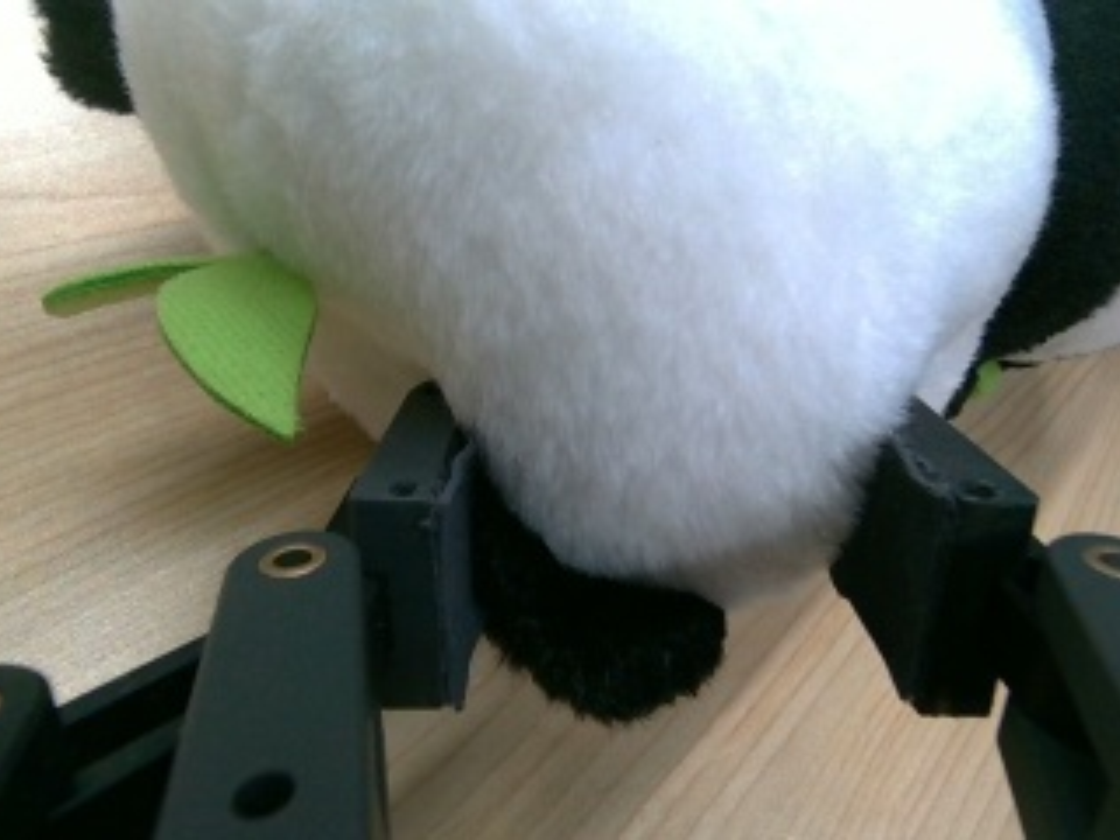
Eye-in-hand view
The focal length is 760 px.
- Which side of the panda, right or left from the camera's view, can a gripper come in from sideways with no risk of bumping the green felt leaf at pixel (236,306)?
- right
- A sideways reach starts at the green felt leaf and ends at the panda. Which image direction is that, left or right?
- right
